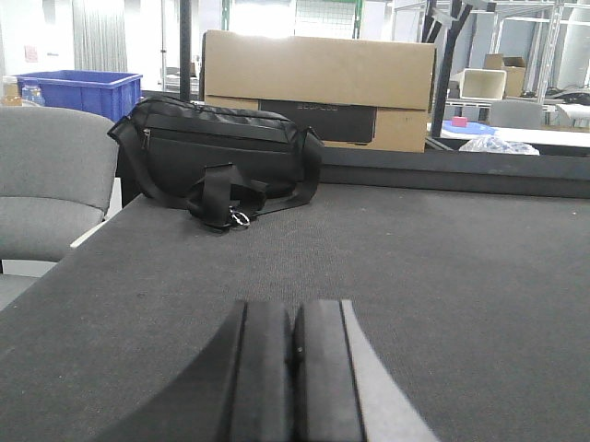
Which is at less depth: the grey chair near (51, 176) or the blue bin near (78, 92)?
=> the grey chair
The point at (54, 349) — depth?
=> 0.368 m
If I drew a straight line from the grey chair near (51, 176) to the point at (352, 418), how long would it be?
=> 1.232 m
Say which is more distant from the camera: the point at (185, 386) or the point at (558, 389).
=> the point at (558, 389)
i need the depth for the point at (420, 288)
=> 0.498 m
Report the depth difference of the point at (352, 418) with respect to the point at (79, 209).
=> -1.063 m
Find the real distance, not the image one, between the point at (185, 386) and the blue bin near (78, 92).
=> 1.491 m
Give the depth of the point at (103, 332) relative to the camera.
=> 0.392 m
